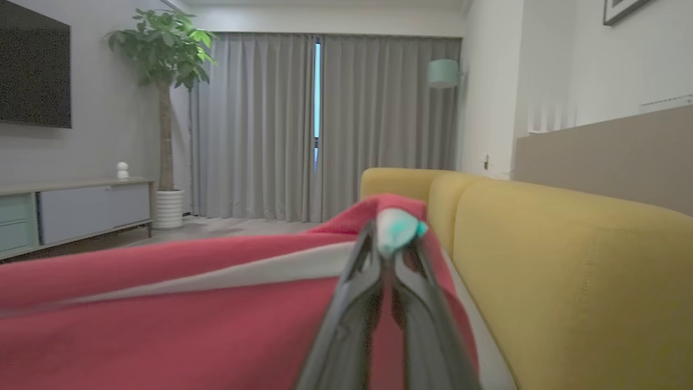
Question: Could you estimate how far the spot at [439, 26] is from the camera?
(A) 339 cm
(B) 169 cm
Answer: (A)

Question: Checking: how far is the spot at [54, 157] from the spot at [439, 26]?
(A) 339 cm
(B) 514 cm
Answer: (A)

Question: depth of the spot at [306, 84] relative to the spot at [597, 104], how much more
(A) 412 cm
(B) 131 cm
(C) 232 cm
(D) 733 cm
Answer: (C)

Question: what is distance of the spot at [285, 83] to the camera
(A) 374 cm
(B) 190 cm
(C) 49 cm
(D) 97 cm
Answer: (A)

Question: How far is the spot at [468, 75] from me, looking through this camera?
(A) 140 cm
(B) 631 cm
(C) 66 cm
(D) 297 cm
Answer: (D)

